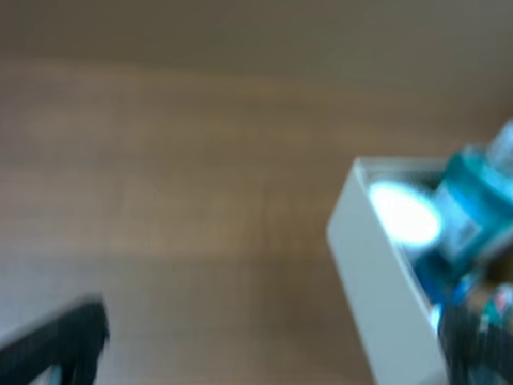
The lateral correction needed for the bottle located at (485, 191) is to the right.
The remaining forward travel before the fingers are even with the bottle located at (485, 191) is 7.8 inches.
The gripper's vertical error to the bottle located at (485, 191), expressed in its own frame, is 2.3 inches down.
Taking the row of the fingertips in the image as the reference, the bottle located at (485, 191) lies above it.
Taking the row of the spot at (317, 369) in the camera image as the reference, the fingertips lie above it.
